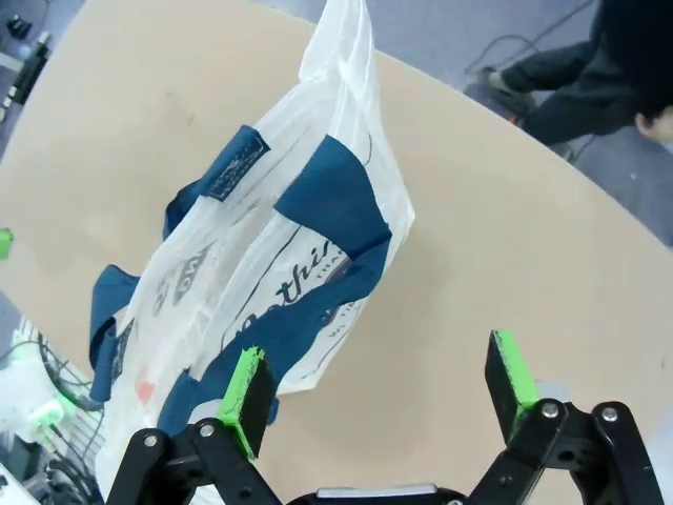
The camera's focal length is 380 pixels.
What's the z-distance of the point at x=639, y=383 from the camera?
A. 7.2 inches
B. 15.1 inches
B
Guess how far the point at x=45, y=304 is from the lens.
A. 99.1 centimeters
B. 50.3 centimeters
B
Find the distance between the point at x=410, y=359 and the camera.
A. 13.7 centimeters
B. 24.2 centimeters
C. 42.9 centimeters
C
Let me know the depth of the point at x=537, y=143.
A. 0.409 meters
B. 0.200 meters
A
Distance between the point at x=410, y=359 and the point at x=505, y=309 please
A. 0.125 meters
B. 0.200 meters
A
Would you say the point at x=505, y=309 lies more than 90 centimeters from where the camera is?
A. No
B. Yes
A
